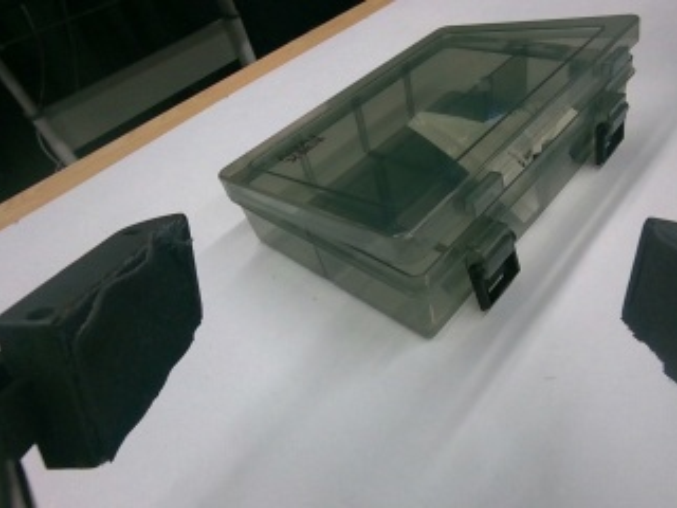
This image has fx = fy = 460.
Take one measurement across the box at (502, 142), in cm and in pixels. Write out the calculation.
True span ≈ 20.4 cm
Endpoints: (309, 268), (632, 59)
Apparent span = √((632 - 309)² + (268 - 59)²) = 385 px
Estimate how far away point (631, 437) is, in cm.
15.1
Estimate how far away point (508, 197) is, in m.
0.192
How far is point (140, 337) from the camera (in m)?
0.075
